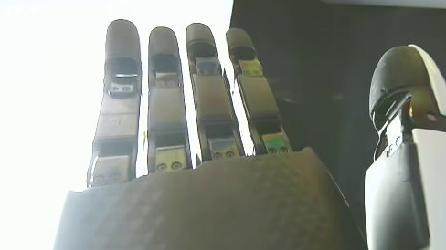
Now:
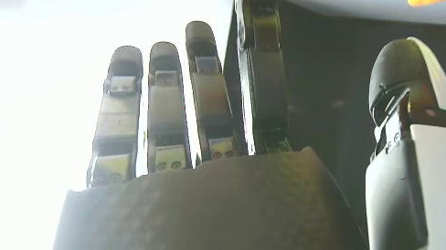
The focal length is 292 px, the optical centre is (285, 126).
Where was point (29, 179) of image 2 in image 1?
[35, 165]
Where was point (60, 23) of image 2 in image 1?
[63, 7]
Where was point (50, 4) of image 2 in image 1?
out of view
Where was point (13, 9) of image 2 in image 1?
out of view
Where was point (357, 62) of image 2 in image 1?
[358, 48]
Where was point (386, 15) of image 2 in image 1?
out of view
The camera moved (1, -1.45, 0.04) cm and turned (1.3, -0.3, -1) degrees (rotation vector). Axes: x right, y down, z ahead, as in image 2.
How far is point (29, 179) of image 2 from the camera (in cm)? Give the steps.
Match in image 1: (35, 165)
Lens distortion: too large to triangulate
Depth by eye ~ 34.7 cm
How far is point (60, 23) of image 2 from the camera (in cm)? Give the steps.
Match in image 1: (63, 7)
Lens distortion: too large to triangulate
Depth by eye ~ 33.3 cm
